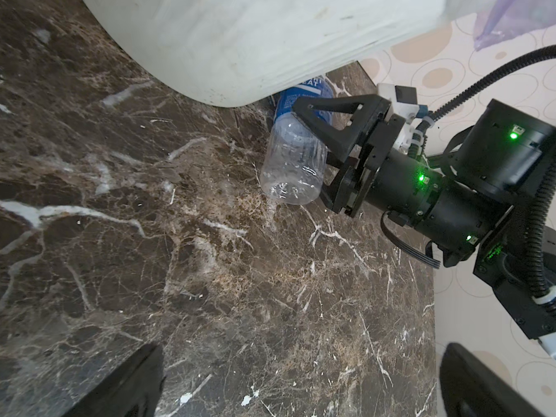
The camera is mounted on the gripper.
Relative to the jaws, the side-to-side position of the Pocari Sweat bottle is 0.003 m left.
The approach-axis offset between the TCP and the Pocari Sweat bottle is 0.179 m.
